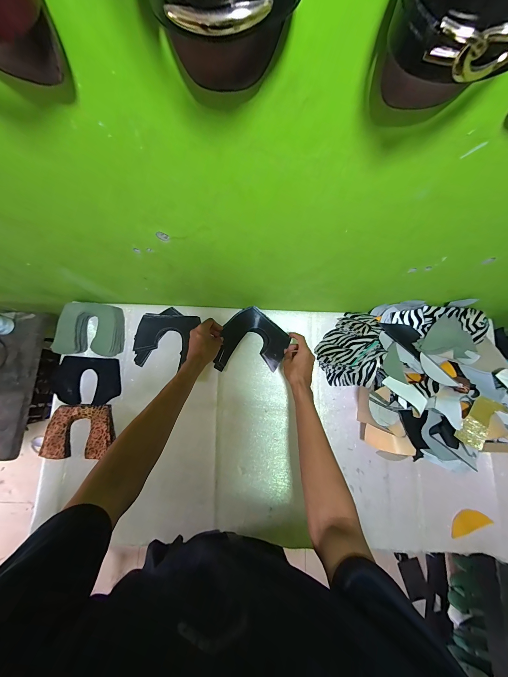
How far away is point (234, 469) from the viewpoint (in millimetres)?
657

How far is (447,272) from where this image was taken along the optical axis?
49.8cm

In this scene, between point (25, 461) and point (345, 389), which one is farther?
point (25, 461)

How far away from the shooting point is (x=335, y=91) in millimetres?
205

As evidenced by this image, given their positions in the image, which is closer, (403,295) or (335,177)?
(335,177)

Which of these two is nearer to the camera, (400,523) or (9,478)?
(400,523)

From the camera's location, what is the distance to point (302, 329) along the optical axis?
74.5 cm

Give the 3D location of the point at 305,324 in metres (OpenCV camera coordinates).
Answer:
(0.148, -0.040, 0.752)

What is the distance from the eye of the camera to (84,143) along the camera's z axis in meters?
0.262

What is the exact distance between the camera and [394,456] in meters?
0.668

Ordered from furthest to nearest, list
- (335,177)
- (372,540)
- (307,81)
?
(372,540), (335,177), (307,81)

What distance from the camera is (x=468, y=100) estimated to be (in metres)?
0.210

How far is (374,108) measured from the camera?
0.217 meters

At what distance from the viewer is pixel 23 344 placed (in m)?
0.709

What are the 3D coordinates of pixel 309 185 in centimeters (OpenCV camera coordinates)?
(6.4, -17.6, 29.9)

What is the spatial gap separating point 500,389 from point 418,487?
309mm

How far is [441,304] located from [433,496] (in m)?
0.487

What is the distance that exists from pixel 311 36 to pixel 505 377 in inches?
28.82

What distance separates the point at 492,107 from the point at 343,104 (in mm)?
124

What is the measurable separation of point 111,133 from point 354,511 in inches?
22.24

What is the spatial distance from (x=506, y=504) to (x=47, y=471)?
112.9 centimetres

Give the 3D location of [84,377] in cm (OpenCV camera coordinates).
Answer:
(-44.2, 10.3, 67.8)

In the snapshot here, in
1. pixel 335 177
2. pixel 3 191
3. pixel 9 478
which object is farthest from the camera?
pixel 9 478
